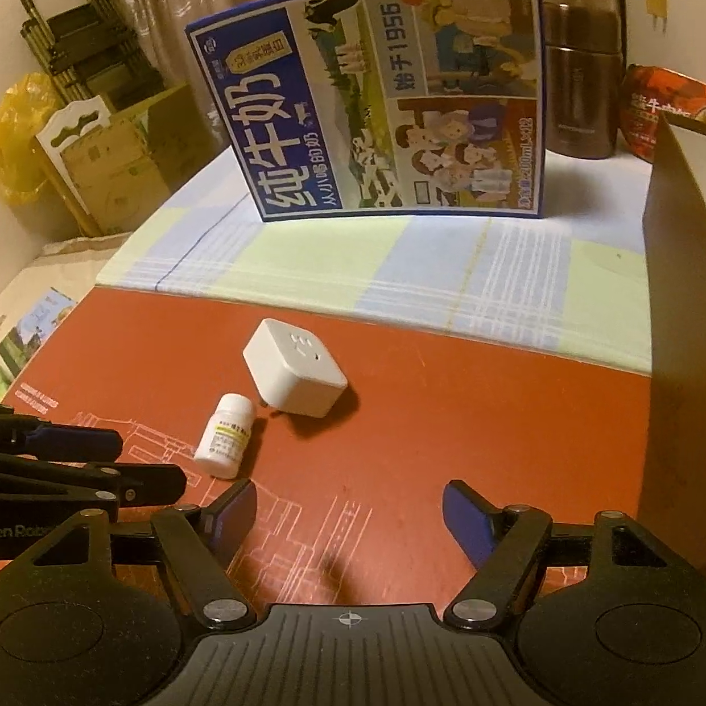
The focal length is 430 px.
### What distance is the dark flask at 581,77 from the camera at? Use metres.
0.322 metres

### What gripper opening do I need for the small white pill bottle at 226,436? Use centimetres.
2.7 centimetres

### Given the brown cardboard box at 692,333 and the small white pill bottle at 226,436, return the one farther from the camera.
the small white pill bottle

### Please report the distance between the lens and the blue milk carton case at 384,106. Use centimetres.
28.5 centimetres

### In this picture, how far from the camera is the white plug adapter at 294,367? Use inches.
9.0 inches

